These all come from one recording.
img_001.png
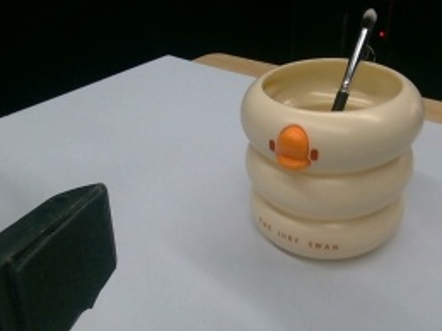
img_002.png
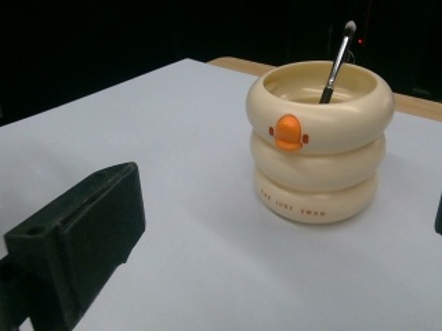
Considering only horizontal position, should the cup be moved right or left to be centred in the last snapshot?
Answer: left
